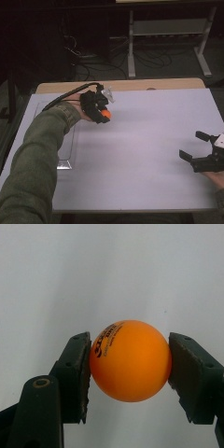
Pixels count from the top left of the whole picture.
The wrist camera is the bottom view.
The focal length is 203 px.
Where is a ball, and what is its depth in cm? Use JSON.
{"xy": [131, 360], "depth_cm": 7.5}
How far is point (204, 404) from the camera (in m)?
0.070
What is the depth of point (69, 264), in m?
0.240
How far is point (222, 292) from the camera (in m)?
0.202
